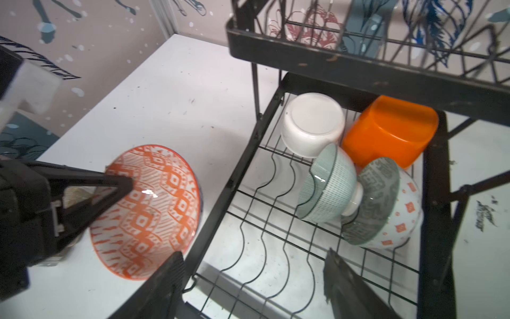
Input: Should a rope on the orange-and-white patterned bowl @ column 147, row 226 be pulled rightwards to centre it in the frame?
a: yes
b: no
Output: a
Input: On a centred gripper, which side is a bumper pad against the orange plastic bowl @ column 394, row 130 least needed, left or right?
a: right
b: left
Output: b
